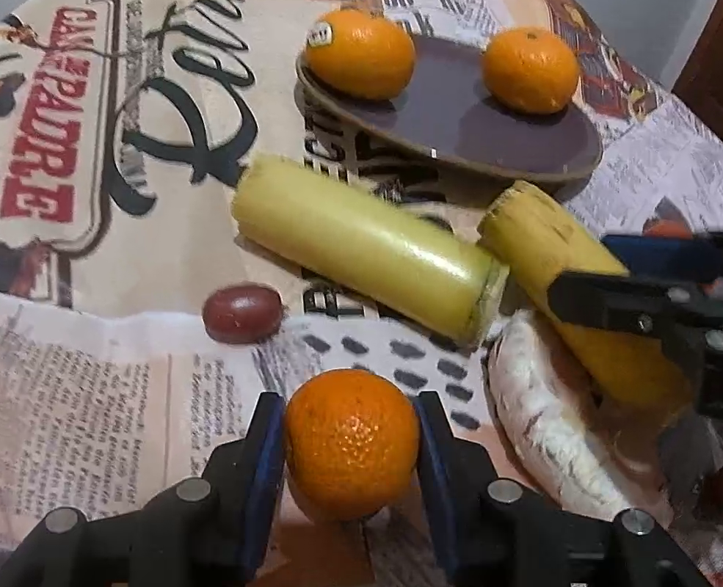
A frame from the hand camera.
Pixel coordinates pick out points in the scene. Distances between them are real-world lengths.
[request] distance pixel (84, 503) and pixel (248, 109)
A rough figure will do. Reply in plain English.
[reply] 200 mm
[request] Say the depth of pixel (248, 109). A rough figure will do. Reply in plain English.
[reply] Maybe 221 mm.
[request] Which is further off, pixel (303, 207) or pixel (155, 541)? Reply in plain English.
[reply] That would be pixel (303, 207).
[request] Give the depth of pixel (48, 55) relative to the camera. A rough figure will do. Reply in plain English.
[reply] 222 mm, roughly.
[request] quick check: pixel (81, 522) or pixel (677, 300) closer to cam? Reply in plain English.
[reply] Pixel (81, 522), by the look of it.
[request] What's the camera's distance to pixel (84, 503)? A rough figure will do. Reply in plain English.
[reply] Roughly 103 mm.
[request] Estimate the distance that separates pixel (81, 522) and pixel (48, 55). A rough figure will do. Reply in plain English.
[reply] They're about 308 mm apart.
